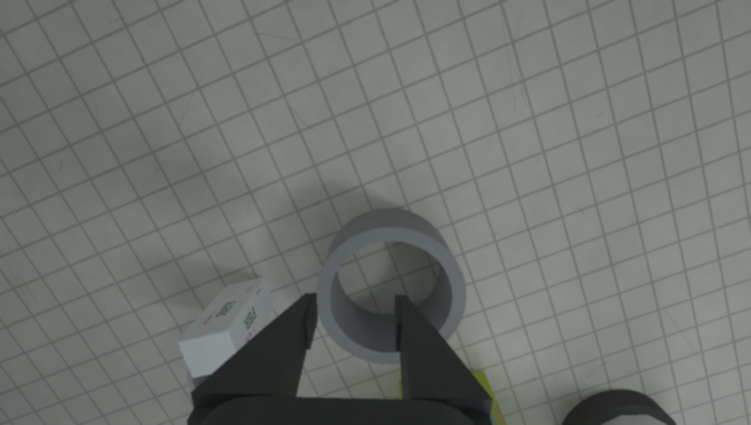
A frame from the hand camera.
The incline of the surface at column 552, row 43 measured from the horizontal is 0°.
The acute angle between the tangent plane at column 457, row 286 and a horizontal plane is 0°.
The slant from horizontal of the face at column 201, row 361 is 0°.
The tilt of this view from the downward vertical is 14°.
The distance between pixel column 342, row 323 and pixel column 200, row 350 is 84 millimeters.
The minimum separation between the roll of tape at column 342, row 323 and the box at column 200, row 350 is 44 millimeters.
